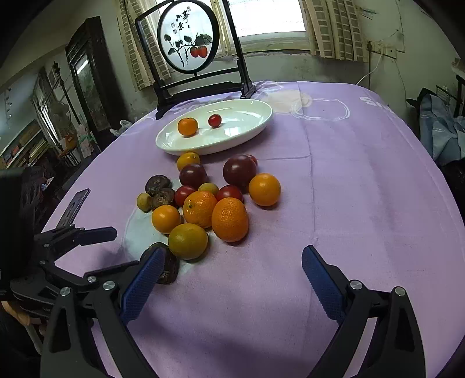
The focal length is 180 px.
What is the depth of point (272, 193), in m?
0.190
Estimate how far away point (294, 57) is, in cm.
79.7
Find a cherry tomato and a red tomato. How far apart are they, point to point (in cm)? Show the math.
Cherry tomato: at (184, 190), depth: about 22.4 cm
Red tomato: at (230, 190), depth: about 20.7 cm
Gap in the image plane: about 5.8 cm
Depth gap = 22.4 - 20.7 = 1.7 cm
Distance = sqrt(gap in the image plane^2 + depth gap^2) = sqrt(5.8^2 + 1.7^2) = 6.0 cm
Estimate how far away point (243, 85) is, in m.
0.470
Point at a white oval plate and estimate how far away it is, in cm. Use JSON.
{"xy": [244, 117], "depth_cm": 39.4}
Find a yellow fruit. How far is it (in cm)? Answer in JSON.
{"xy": [188, 240], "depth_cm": 16.4}
